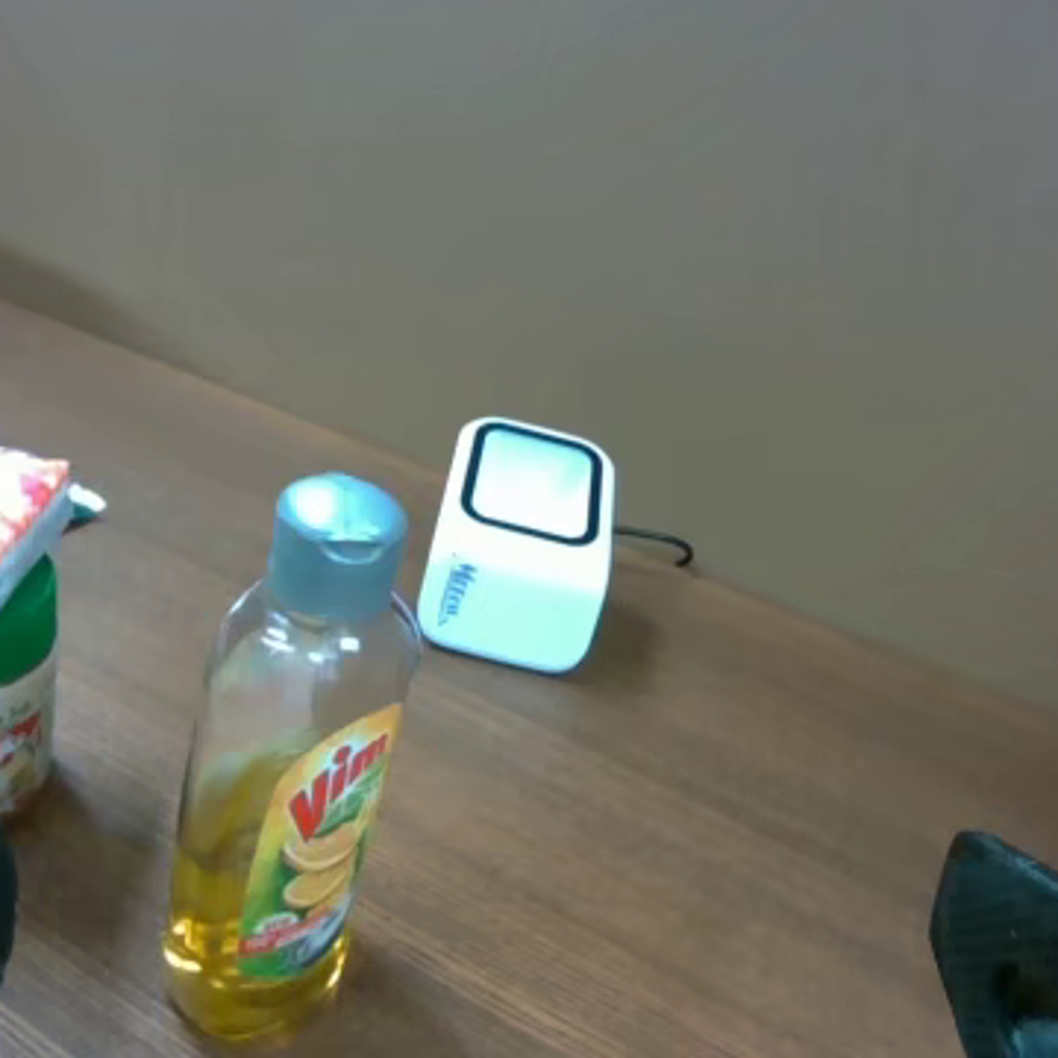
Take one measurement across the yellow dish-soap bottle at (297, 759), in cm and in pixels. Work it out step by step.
Actual size ~ 4.9 cm
Endpoints: (197, 735), (382, 781)
Size in the image = sqrt((382 - 197)**2 + (781 - 735)**2) = 191 px
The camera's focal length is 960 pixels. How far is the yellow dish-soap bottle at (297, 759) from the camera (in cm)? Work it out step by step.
Depth = focal length * actual size / size in the image = 960 * 4.9 / 191 = 24.6 cm
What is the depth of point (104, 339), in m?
0.77
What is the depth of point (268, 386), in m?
0.73
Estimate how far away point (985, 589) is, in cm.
56.9
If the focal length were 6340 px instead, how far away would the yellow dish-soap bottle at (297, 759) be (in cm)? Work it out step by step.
Depth = focal length * actual size / size in the image = 6340 * 4.9 / 191 = 162.6 cm
